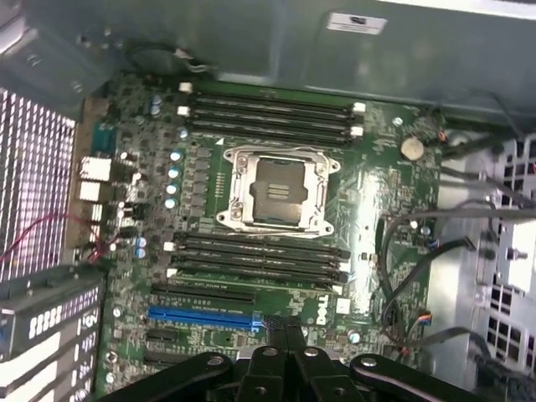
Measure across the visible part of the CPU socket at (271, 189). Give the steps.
Actual span ~ 8.5 cm
Edge pixels: (230, 185), (326, 195)
Apparent span = sqrt((326 - 230)**2 + (195 - 185)**2) = 97 px
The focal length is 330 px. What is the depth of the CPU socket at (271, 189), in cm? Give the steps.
Depth = focal length * actual span / apparent span = 330 * 8.5 / 97 = 28.9 cm
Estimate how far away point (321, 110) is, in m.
0.293
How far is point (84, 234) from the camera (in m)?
0.276
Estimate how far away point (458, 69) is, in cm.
22.3
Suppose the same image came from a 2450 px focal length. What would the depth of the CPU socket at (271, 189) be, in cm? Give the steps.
Depth = focal length * actual span / apparent span = 2450 * 8.5 / 97 = 214.7 cm
